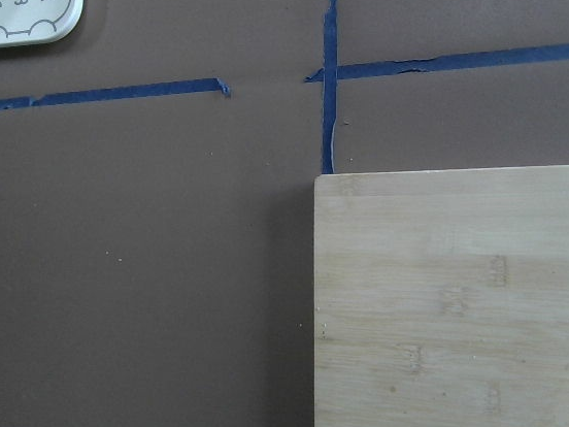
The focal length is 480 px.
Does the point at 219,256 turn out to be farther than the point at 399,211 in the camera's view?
Yes

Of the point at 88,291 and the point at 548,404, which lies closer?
the point at 548,404

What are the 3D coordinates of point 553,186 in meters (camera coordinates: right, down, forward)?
(0.160, -0.016, 0.279)

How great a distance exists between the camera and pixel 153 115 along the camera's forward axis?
382 mm

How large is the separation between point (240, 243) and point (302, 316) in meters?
0.07

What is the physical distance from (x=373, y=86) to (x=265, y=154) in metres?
0.09

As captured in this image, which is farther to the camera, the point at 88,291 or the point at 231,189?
the point at 88,291

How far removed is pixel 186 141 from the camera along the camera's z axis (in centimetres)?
37.2

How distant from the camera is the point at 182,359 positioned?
36.4 centimetres

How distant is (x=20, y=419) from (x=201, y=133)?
11.28 inches

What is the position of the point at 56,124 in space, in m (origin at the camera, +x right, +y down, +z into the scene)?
(-0.196, -0.077, 0.411)

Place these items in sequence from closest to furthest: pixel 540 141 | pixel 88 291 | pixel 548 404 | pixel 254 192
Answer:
pixel 548 404
pixel 540 141
pixel 254 192
pixel 88 291

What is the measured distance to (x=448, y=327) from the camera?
291 millimetres

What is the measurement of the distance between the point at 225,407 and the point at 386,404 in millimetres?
121

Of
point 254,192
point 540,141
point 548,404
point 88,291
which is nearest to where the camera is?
point 548,404

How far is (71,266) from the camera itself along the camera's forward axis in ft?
1.31

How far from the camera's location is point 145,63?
38.7 centimetres

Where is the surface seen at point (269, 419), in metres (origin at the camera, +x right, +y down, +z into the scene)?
(-0.011, 0.146, 0.341)

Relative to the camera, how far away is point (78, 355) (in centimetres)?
39.3

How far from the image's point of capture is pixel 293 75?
34.8 cm

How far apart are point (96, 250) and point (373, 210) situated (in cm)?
23.0

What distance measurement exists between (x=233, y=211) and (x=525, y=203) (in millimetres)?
198

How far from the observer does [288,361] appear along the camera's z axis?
1.110ft
